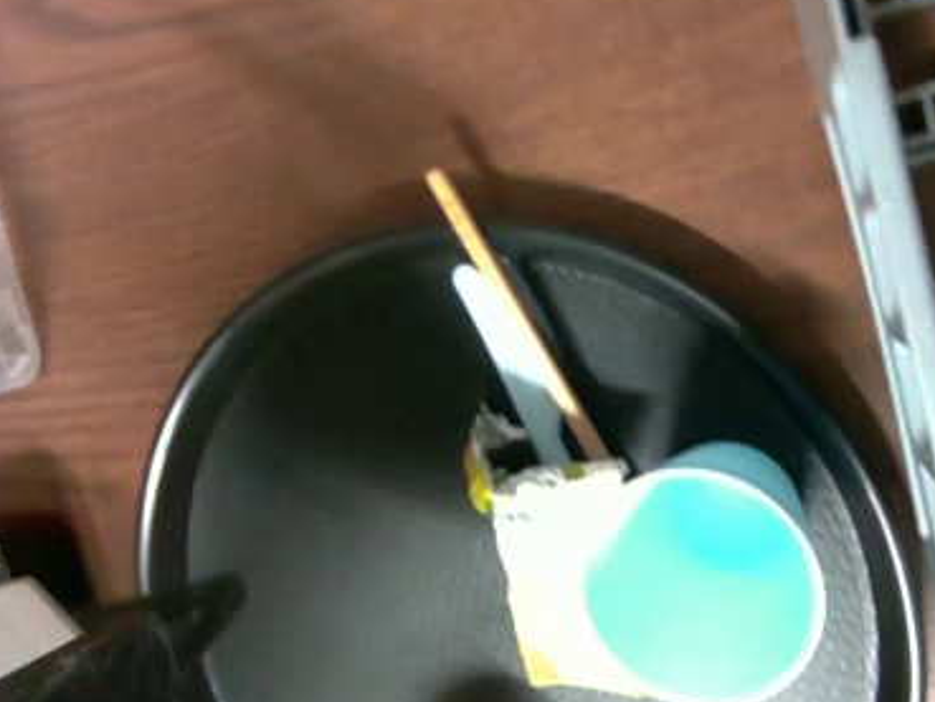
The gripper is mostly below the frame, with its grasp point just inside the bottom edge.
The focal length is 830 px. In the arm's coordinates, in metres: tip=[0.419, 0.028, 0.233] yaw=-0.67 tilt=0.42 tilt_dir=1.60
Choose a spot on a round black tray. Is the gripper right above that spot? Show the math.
Round black tray: pixel (302, 500)
Where the gripper would land: (761, 399)
Gap right in the picture ≈ -0.213 m
Gap up in the picture ≈ -0.059 m
Picture right, in the arm's axes = (cos(yaw), sin(yaw)) = (cos(-0.67), sin(-0.67)) = (0.784, -0.621)
Picture up, in the arm's axes = (-sin(yaw), cos(yaw)) = (0.621, 0.784)
Move = gap right · picture right + gap up · picture up = -0.213 · (0.784, -0.621) + (-0.059) · (0.621, 0.784) = (-0.204, 0.086) m
Target = tip + move = (0.419, 0.028) + (-0.204, 0.086) = (0.215, 0.114) m
Distance to move = √((-0.204)² + 0.086²) = 0.221 m
Lined up (within 0.02 m)? 0.221 ≥ 0.02, so no
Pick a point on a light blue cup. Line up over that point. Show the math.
Light blue cup: pixel (703, 576)
Where the gripper would land: (761, 399)
Gap right in the picture ≈ -0.019 m
Gap up in the picture ≈ -0.068 m
Picture right, in the arm's axes = (cos(yaw), sin(yaw)) = (cos(-0.67), sin(-0.67)) = (0.784, -0.621)
Picture up, in the arm's axes = (-sin(yaw), cos(yaw)) = (0.621, 0.784)
Move = gap right · picture right + gap up · picture up = -0.019 · (0.784, -0.621) + (-0.068) · (0.621, 0.784) = (-0.057, -0.042) m
Target = tip + move = (0.419, 0.028) + (-0.057, -0.042) = (0.362, -0.014) m
Distance to move = √((-0.057)² + (-0.042)²) = 0.071 m
Lined up before moving (within 0.02 m)? 0.071 ≥ 0.02, so no
